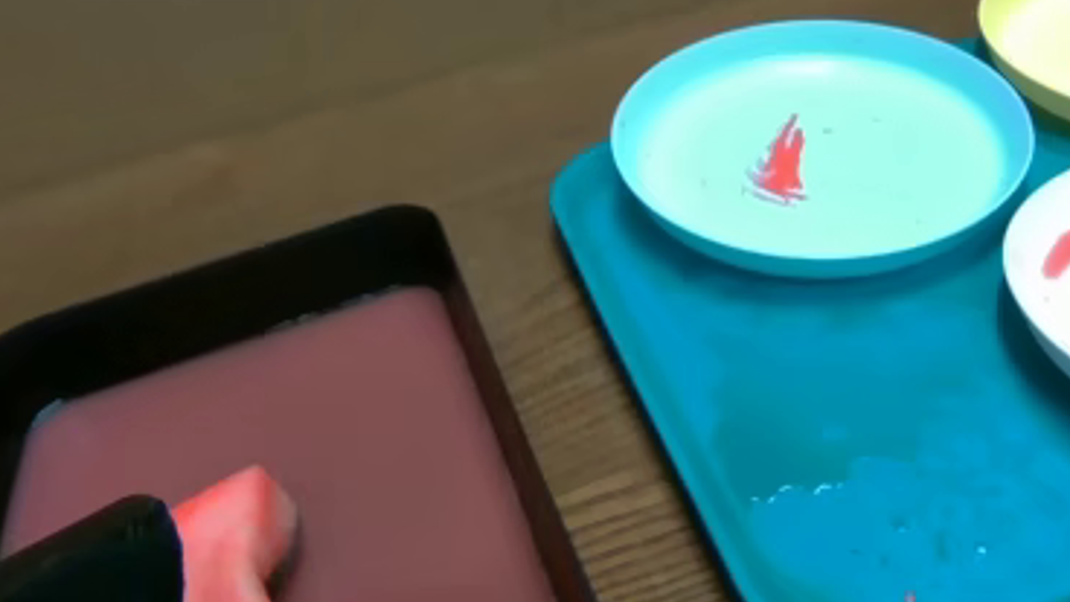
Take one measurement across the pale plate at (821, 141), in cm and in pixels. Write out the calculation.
Actual span ≈ 18.2 cm
Edges: (614, 148), (1030, 148)
Span in the image = 1030 - 614 = 416 px
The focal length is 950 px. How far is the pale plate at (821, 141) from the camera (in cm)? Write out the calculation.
Distance = focal length · actual span / span in the image = 950 · 18.2 / 416 = 41.6 cm
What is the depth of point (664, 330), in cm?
37.0
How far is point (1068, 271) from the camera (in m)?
0.355
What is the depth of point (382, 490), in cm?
32.2
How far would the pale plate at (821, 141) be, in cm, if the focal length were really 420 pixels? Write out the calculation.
Distance = focal length · actual span / span in the image = 420 · 18.2 / 416 = 18.4 cm
